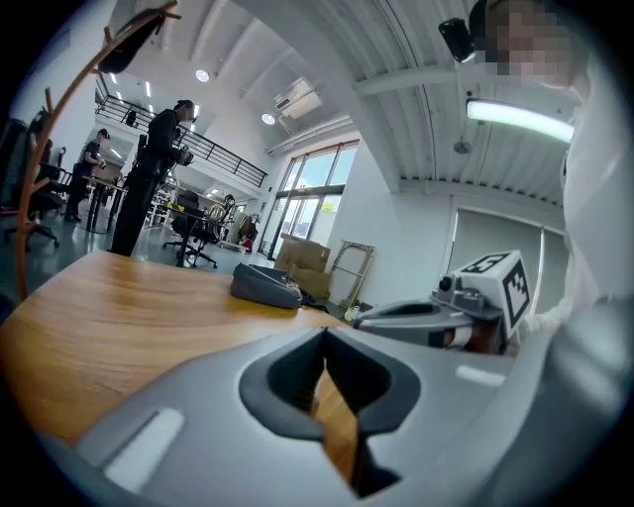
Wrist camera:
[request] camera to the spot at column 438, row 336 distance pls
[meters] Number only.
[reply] 0.093
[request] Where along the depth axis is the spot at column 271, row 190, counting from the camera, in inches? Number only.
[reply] 210.7
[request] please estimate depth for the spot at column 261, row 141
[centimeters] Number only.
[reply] 515.8
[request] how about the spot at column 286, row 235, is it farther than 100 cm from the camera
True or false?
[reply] true
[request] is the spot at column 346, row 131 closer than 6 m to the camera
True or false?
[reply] true
